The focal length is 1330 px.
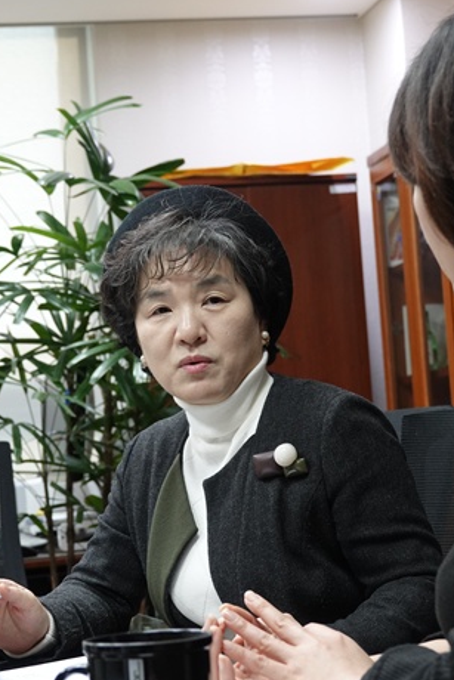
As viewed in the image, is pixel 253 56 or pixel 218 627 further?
pixel 253 56

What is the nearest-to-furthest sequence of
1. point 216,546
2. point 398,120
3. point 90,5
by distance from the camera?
point 398,120
point 216,546
point 90,5

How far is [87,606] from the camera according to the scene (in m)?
1.82

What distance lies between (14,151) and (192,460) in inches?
164

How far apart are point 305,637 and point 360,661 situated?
6 cm

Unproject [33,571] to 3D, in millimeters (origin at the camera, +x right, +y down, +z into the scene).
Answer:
(-636, 760, 4326)

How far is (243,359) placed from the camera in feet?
6.19

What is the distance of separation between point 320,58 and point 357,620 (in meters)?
5.04

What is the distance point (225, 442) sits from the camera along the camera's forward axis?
1867mm

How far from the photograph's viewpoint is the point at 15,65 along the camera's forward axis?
591cm

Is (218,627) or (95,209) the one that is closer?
(218,627)

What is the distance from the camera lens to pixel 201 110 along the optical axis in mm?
6132

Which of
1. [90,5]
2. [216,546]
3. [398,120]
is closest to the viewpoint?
[398,120]

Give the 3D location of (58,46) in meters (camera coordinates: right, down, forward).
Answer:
(-0.76, -1.33, 6.02)

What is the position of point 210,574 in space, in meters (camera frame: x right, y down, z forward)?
(-0.02, 0.31, 1.73)

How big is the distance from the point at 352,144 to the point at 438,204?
17.2ft

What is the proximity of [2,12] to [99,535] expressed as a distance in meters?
4.23

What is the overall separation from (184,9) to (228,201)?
418cm

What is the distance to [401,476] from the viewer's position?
171 cm

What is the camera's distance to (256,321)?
1.93 m

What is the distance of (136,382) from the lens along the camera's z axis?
12.5 feet

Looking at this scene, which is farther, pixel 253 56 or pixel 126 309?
pixel 253 56

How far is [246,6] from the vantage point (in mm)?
5972
